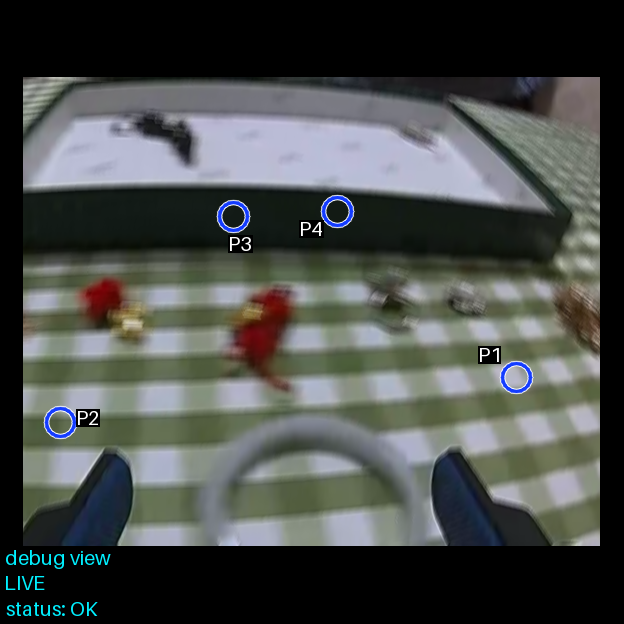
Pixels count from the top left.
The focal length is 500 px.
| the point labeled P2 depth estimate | 6.2 inches |
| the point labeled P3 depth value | 9.2 inches |
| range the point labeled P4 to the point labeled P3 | 2.0 inches |
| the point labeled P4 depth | 9.5 inches |
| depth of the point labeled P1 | 8.2 inches |
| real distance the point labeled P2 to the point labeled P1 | 7.3 inches |
